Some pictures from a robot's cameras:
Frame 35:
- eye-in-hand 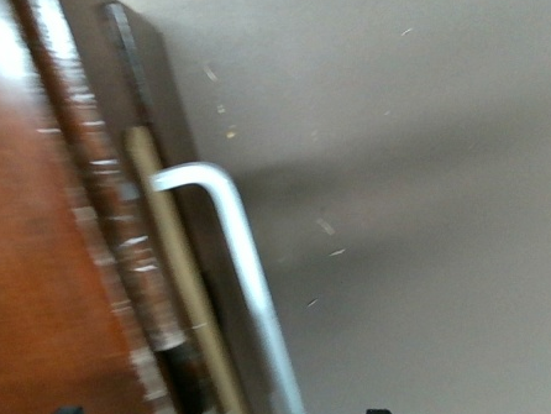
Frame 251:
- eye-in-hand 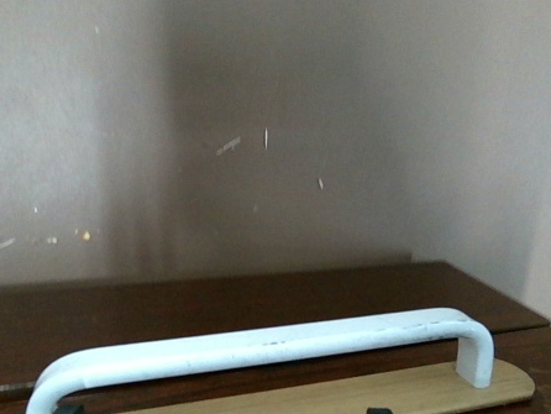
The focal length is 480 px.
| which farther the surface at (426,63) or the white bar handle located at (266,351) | the surface at (426,63) |
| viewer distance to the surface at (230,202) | 30.3 cm |
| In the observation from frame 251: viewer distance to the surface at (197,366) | 15.0 cm |
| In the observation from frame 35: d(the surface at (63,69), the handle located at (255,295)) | 13.1 cm |
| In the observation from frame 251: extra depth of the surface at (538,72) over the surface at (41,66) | 8.9 cm |
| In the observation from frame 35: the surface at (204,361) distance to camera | 19.8 cm |
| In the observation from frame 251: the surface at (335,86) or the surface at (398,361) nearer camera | the surface at (398,361) |
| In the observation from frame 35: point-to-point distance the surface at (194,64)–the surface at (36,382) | 24.2 cm |
